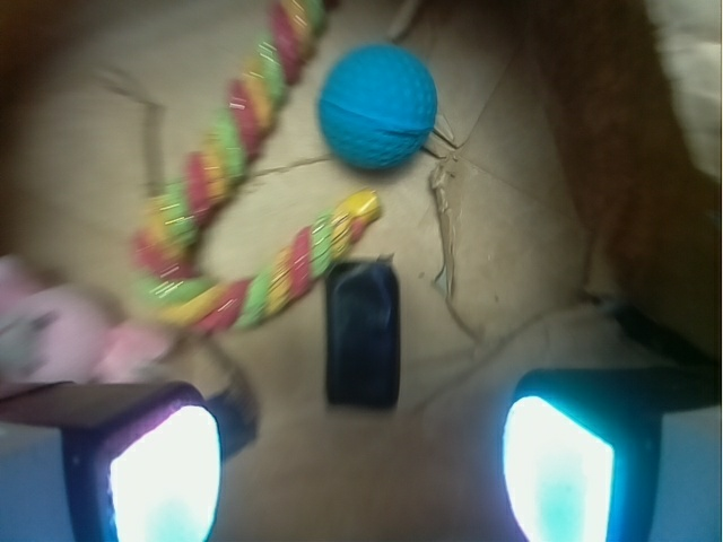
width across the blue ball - 39 mm
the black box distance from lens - 114 mm
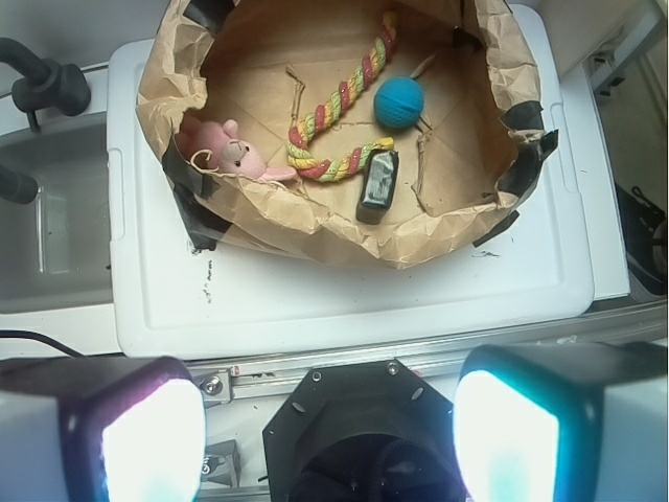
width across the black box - 23 mm
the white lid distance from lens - 283 mm
